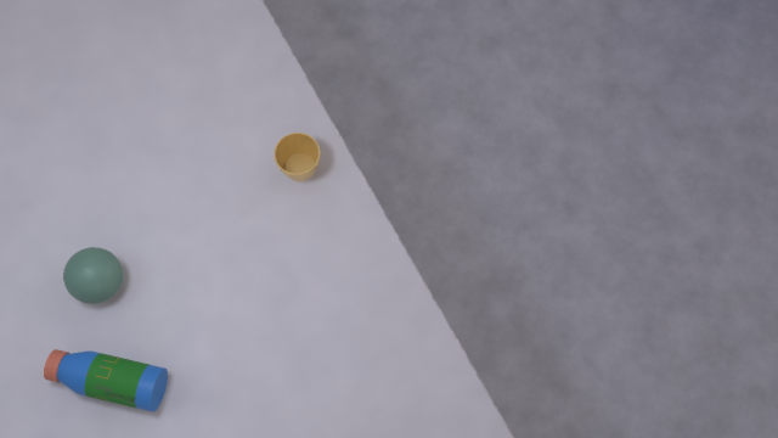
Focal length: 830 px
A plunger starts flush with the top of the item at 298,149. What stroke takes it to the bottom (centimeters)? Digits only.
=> 3.5
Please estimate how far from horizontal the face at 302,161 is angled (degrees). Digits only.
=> 1
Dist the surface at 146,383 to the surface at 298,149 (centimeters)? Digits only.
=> 28.9
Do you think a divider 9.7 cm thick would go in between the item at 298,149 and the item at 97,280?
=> Yes
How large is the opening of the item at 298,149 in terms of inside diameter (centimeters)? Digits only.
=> 4.5
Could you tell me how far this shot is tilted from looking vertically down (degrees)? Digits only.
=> 19
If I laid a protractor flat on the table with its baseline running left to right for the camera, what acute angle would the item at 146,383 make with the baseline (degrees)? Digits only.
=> 13
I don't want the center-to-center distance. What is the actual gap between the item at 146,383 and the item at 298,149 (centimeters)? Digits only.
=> 22.8
